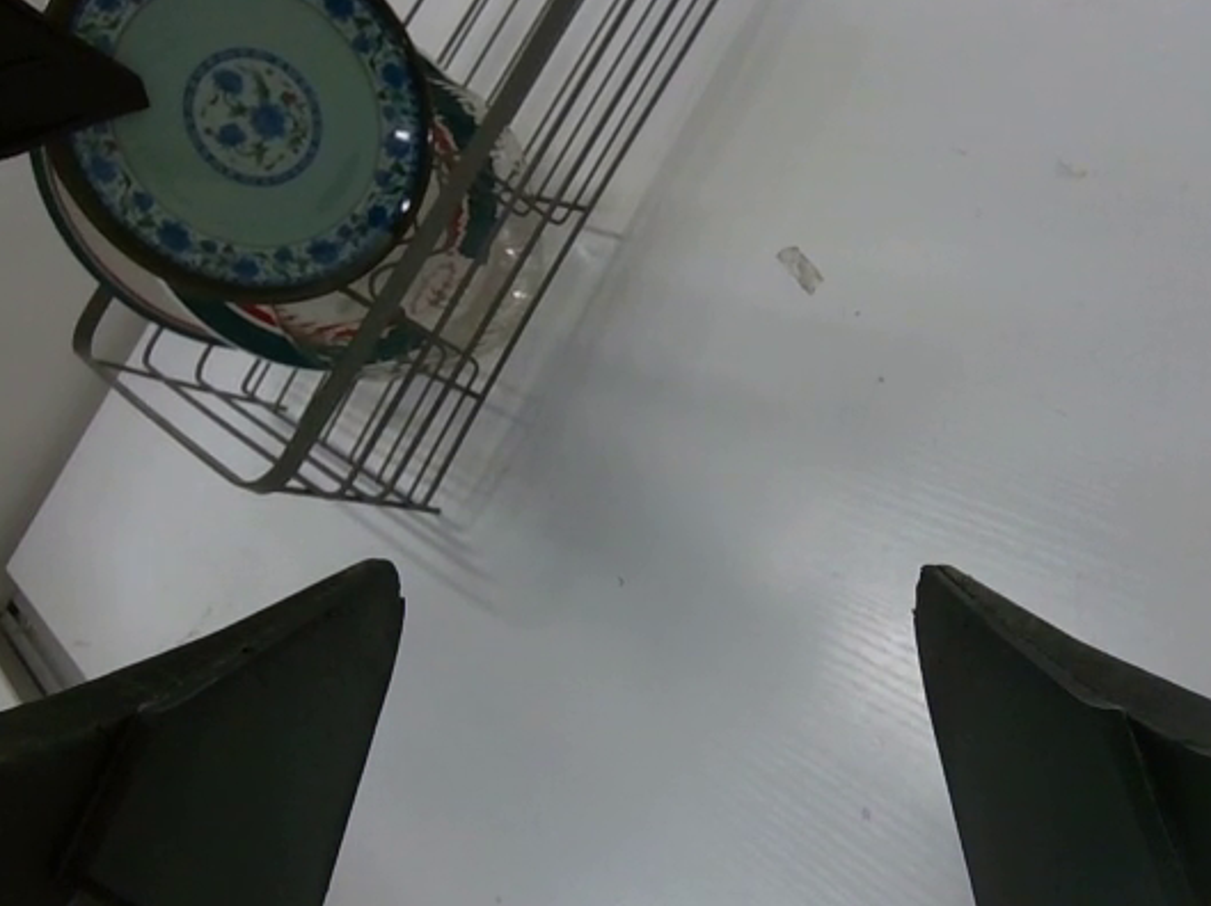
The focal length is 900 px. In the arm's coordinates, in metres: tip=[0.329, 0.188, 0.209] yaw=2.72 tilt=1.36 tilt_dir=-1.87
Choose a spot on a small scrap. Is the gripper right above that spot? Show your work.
Small scrap: pixel (800, 268)
Going straight down, the gripper lands at: (961, 747)
Offset right in the picture ≈ -0.043 m
Offset up in the picture ≈ 0.209 m
Picture right, in the arm's axes = (cos(yaw), sin(yaw)) = (cos(2.72), sin(2.72)) = (-0.912, 0.409)
Picture up, in the arm's axes = (-sin(yaw), cos(yaw)) = (-0.409, -0.912)
Move = offset right × picture right + offset up × picture up = -0.043 × (-0.912, 0.409) + 0.209 × (-0.409, -0.912) = (-0.046, -0.208) m
Goal = tip + move = (0.329, 0.188) + (-0.046, -0.208) = (0.283, -0.020) m
Distance to move = √((-0.046)² + (-0.208)²) = 0.213 m
Lined up (within 0.02 m)? 0.213 ≥ 0.02, so no
